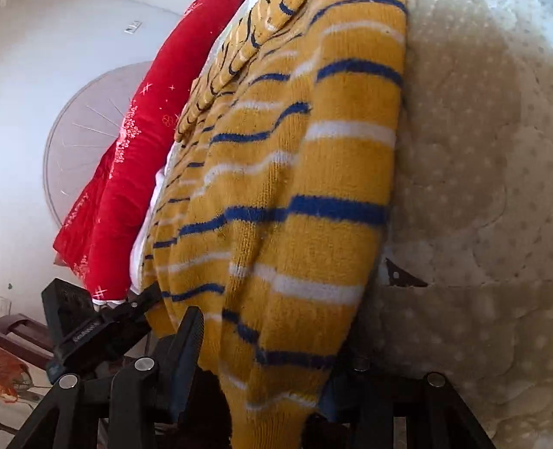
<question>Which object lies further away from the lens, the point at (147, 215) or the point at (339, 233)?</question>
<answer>the point at (147, 215)</answer>
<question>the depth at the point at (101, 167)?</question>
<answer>0.945 metres</answer>
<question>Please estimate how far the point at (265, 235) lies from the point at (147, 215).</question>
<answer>0.619 metres</answer>
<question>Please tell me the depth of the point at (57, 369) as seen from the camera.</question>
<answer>0.170 metres</answer>
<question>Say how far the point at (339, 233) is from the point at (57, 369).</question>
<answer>0.296 metres</answer>
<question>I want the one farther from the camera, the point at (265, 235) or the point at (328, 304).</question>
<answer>the point at (265, 235)</answer>
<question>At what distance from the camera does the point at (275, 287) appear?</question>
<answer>0.072 metres</answer>
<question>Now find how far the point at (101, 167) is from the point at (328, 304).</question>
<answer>1.194 metres</answer>
